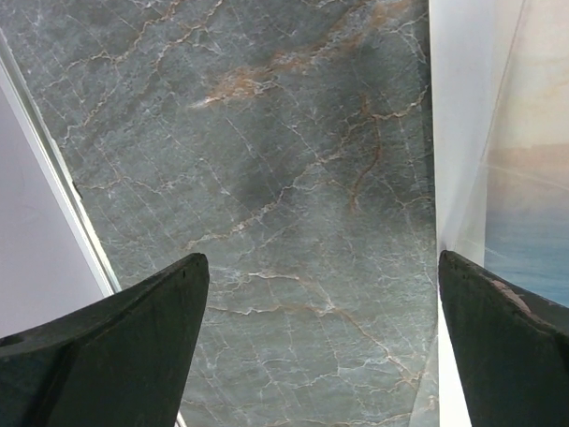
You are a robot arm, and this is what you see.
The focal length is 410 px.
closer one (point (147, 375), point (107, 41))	point (147, 375)
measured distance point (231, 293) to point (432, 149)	120 millimetres
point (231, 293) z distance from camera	202 millimetres
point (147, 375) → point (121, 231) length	126 millimetres
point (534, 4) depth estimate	101 millimetres
